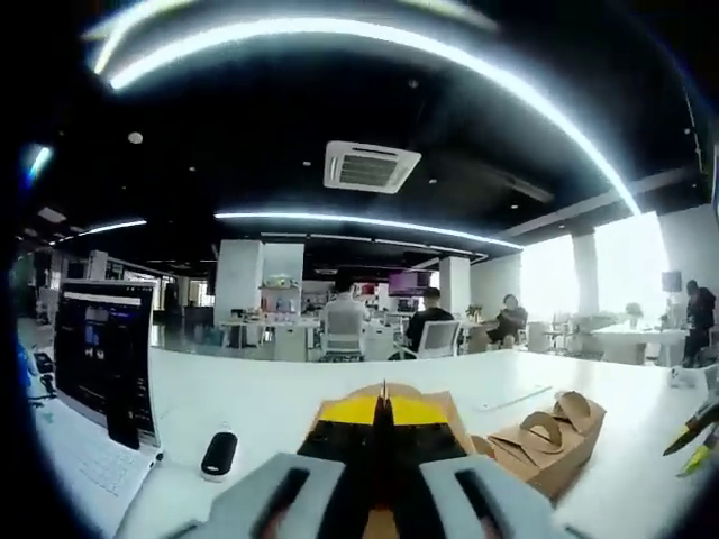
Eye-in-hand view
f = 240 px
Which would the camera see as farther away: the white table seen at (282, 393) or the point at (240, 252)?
That's the point at (240, 252).
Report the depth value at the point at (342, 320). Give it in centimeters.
Looks like 267.8 cm.
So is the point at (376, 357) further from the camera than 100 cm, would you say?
Yes.
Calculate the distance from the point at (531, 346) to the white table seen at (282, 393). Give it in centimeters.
436.6 cm or so.
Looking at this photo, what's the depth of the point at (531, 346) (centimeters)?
357.5 cm or so.
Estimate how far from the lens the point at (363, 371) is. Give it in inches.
34.6 in, roughly.
